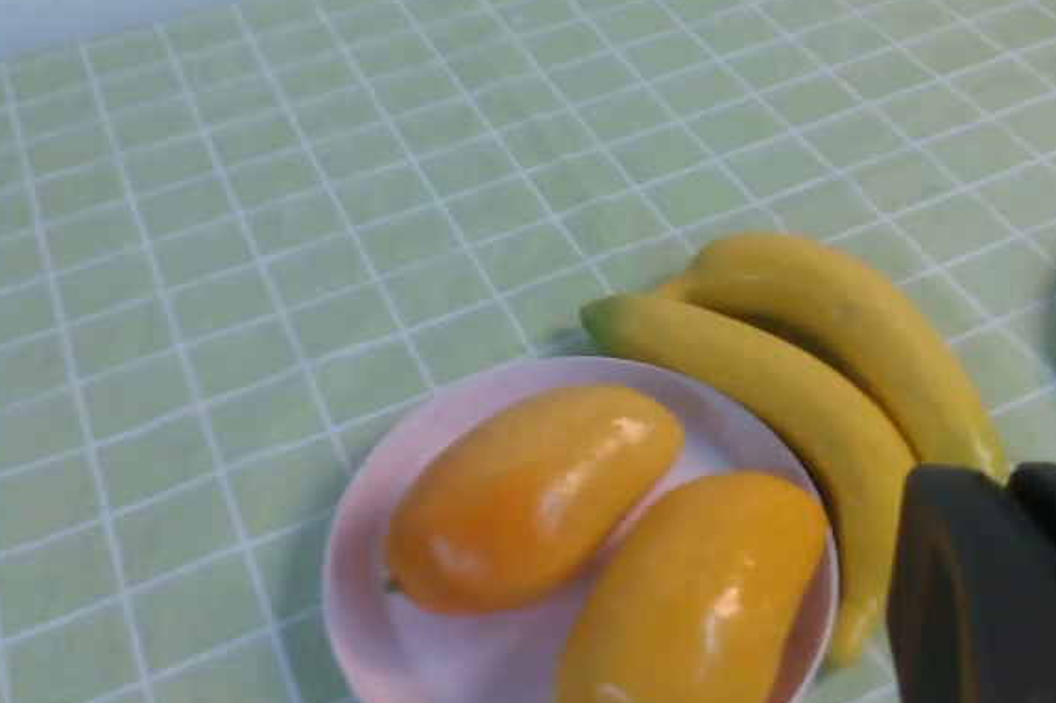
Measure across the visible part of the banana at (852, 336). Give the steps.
True span ≈ 13.9 cm
Endpoints: (708, 244), (994, 426)
Span in the image = √((994 - 708)² + (426 - 244)²) = 339 px
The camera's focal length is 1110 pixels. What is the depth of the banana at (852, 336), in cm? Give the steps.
Depth = focal length · true span / span in the image = 1110 · 13.9 / 339 = 45.5 cm
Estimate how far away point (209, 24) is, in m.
0.678
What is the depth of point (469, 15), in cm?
66.0
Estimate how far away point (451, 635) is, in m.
0.394
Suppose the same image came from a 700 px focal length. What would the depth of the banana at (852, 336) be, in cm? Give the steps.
Depth = focal length · true span / span in the image = 700 · 13.9 / 339 = 28.7 cm
